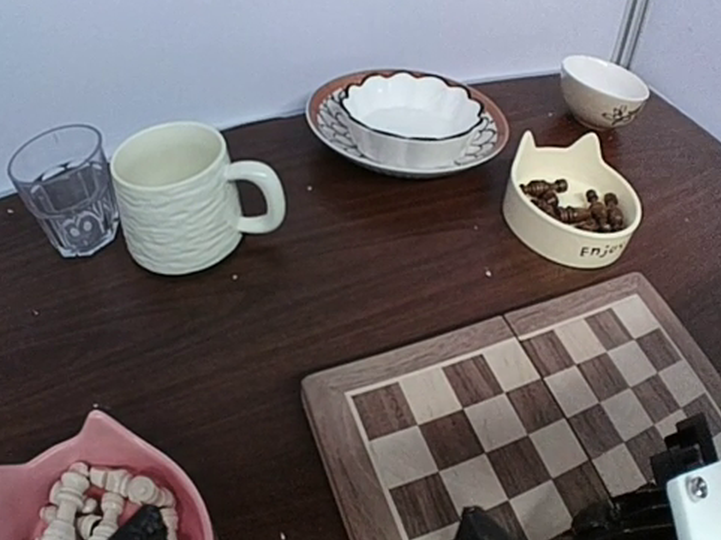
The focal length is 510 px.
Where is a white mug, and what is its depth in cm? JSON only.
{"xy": [181, 202], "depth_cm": 34.4}
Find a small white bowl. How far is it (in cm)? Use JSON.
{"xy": [603, 94], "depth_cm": 48.0}
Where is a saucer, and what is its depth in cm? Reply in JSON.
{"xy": [325, 108], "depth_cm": 49.7}
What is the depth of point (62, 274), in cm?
39.7
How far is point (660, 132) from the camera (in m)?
0.549
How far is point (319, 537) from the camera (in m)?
0.255
